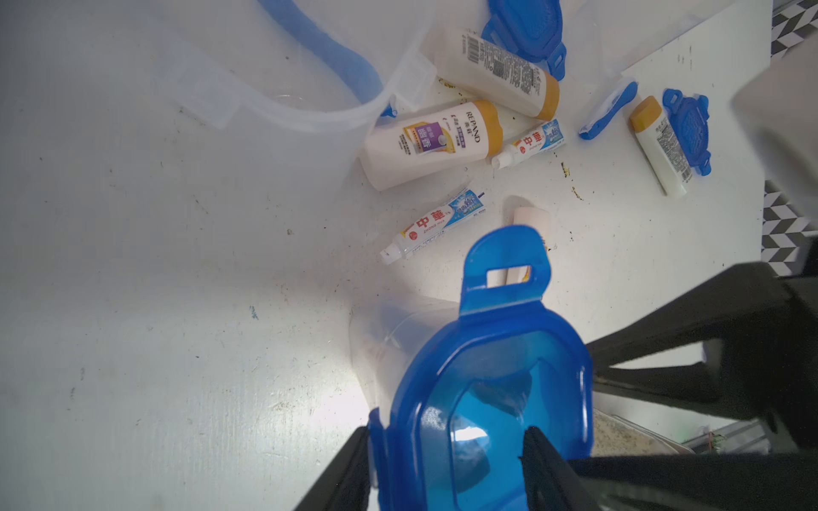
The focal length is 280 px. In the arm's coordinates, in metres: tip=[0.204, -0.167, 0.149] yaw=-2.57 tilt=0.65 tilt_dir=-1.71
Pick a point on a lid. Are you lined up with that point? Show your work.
Lid: pixel (498, 377)
Where the gripper would land if it went straight down: (435, 436)
Error right in the image ≈ 0.022 m
Error up in the image ≈ 0.016 m
Image right, in the arm's axes = (cos(yaw), sin(yaw)) = (cos(-2.57), sin(-2.57)) = (-0.841, -0.541)
Image up, in the arm's axes = (-sin(yaw), cos(yaw)) = (0.541, -0.841)
Move = error right × image right + error up × image up = 0.022 × (-0.841, -0.541) + 0.016 × (0.541, -0.841) = (-0.010, -0.025) m
Target = tip + move = (0.204, -0.167) + (-0.010, -0.025) = (0.194, -0.192) m
Distance to move = √((-0.010)² + (-0.025)²) = 0.027 m
Lined up (within 0.02 m)? 0.027 ≥ 0.02, so no
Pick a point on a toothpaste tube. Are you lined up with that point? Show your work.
Toothpaste tube: pixel (543, 139)
Where the gripper would land if it went straight down: (435, 436)
Error right in the image ≈ 0.171 m
Error up in the image ≈ 0.172 m
Image right, in the arm's axes = (cos(yaw), sin(yaw)) = (cos(-2.57), sin(-2.57)) = (-0.841, -0.541)
Image up, in the arm's axes = (-sin(yaw), cos(yaw)) = (0.541, -0.841)
Move = error right × image right + error up × image up = 0.171 × (-0.841, -0.541) + 0.172 × (0.541, -0.841) = (-0.051, -0.237) m
Target = tip + move = (0.204, -0.167) + (-0.051, -0.237) = (0.153, -0.404) m
Distance to move = √((-0.051)² + (-0.237)²) = 0.242 m
Lined up (within 0.02 m)? 0.242 ≥ 0.02, so no
